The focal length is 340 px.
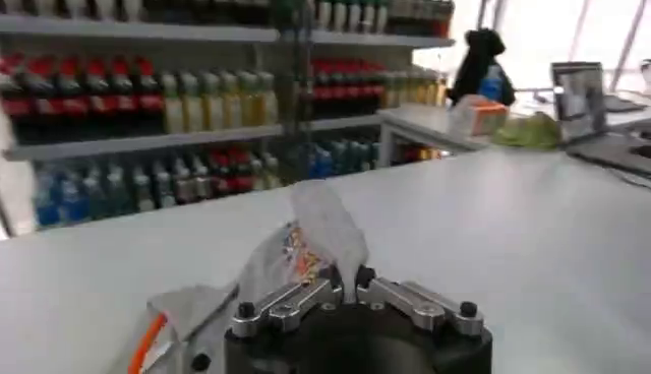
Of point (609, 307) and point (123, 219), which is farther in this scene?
point (123, 219)

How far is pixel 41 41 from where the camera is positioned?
3.947ft

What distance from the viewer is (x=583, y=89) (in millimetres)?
1029

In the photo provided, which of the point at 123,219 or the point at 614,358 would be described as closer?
the point at 614,358

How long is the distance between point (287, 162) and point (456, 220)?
3.264 ft

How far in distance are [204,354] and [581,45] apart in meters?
3.901

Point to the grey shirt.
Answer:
(317, 226)

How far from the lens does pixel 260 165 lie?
1406 mm

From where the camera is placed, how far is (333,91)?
147.7cm

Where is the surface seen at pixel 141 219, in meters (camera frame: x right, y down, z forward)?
(-0.287, 0.043, 0.519)

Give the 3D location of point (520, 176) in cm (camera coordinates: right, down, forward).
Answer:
(44.0, -3.4, 75.8)

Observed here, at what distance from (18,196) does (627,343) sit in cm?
204.8

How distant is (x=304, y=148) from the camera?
4.484 feet

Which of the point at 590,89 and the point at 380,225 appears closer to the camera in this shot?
the point at 380,225

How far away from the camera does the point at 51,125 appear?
1.044 m

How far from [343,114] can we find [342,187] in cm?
95.2

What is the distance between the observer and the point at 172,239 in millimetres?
469

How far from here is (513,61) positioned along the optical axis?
272.6 centimetres
